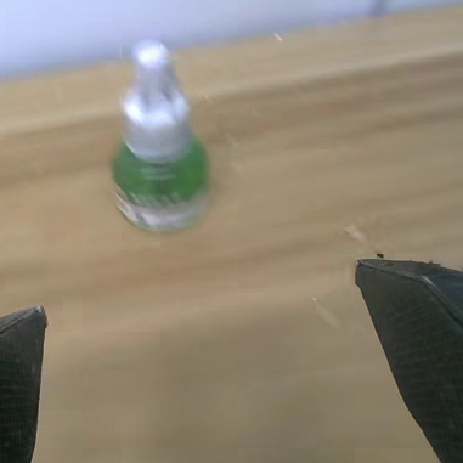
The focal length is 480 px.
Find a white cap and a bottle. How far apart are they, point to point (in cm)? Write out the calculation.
White cap: at (158, 136), depth ≈ 18.5 cm
Bottle: at (158, 169), depth ≈ 19.0 cm
Offset across the image ≈ 1.2 cm
Depth offset = 19.0 - 18.5 = 0.5 cm
Distance = sqrt(offset across the image^2 + depth offset^2) = sqrt(1.2^2 + 0.5^2) = 1.3 cm
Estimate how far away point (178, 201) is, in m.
0.200
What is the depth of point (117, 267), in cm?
20.8
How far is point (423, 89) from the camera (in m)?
0.251
